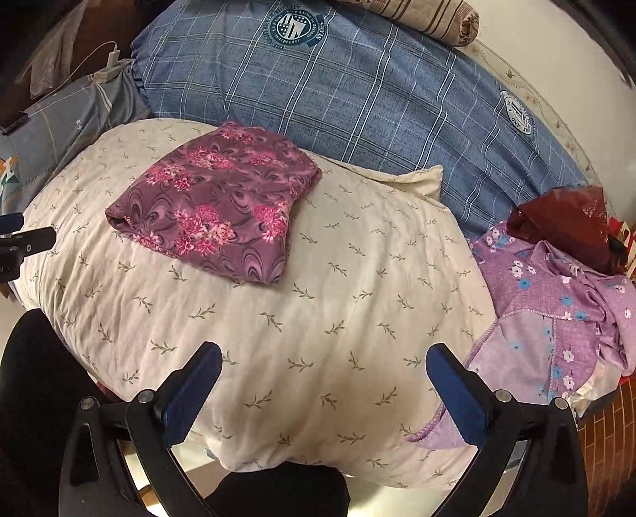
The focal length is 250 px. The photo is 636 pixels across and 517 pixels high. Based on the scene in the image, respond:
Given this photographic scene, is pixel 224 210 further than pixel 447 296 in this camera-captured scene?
No

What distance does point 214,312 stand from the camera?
20.9 cm

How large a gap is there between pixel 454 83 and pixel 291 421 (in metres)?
0.67

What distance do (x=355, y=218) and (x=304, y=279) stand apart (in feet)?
0.52

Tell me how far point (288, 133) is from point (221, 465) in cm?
58.9

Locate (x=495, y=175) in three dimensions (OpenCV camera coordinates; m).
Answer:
(0.417, -0.232, 0.443)

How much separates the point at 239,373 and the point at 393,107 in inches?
22.05

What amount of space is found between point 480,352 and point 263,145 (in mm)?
462

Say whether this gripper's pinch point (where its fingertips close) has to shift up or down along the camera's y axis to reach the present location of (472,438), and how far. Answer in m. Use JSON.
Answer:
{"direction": "down", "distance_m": 0.023}

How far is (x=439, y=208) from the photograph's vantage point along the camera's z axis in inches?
18.65

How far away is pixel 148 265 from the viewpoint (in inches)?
7.94

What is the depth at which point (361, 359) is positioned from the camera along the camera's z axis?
236mm

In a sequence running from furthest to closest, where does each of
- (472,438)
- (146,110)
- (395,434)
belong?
(146,110)
(395,434)
(472,438)

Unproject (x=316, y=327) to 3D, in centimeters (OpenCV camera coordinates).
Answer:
(-0.5, 5.6, 24.3)

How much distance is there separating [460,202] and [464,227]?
66 millimetres

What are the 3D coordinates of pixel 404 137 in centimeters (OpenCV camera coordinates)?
(18.3, -29.7, 45.6)

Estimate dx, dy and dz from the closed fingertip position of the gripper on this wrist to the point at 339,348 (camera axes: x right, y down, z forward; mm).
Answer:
(17, 40, 107)

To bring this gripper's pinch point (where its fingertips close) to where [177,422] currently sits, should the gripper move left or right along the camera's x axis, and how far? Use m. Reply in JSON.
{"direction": "left", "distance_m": 0.051}

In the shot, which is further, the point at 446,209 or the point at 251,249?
the point at 446,209

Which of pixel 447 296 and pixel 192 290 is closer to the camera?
pixel 192 290

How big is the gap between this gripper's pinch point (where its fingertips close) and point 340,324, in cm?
12.5

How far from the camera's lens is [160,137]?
1.155ft

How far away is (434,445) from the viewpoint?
19.7 centimetres

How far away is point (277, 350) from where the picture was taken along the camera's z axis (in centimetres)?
21.6

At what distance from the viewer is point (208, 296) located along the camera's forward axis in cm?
21.5

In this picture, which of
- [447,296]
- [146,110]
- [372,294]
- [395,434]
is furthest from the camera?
[146,110]

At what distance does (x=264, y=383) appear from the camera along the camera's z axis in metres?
0.20
